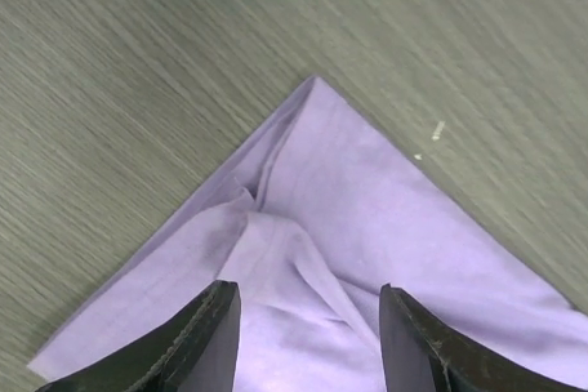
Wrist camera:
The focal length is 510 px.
end effector to the lavender cloth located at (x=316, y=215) axial (mm): 85
